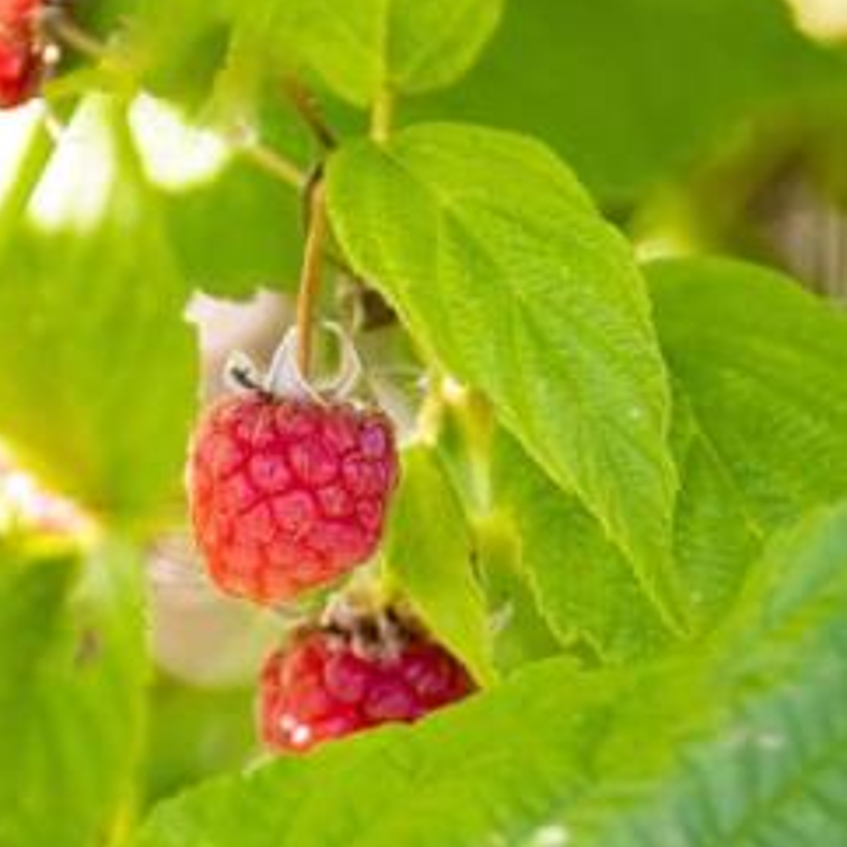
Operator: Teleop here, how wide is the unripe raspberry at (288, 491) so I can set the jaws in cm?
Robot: 1.7
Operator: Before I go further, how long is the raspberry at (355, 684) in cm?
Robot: 1.7
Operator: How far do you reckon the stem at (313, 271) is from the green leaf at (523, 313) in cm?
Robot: 2.2
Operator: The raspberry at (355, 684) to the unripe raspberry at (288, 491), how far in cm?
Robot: 3.2
